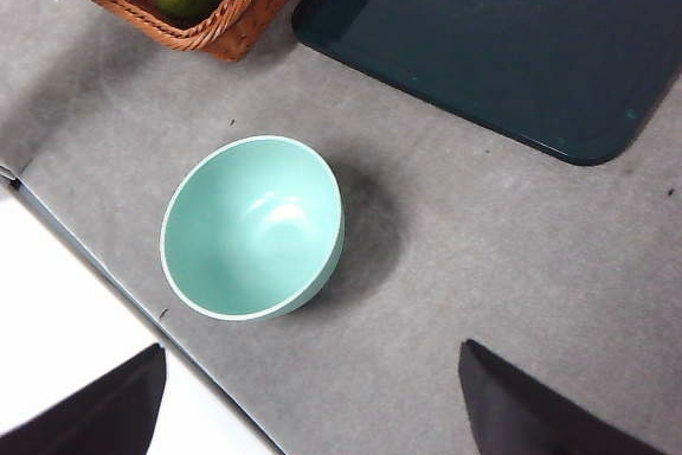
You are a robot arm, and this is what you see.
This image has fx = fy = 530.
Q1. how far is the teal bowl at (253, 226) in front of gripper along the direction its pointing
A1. 251 millimeters

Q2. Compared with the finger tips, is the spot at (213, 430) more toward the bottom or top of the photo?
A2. bottom

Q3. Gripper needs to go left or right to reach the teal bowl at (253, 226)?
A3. left

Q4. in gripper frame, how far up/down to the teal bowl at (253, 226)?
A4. down 63 millimeters

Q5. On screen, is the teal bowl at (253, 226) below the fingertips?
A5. no

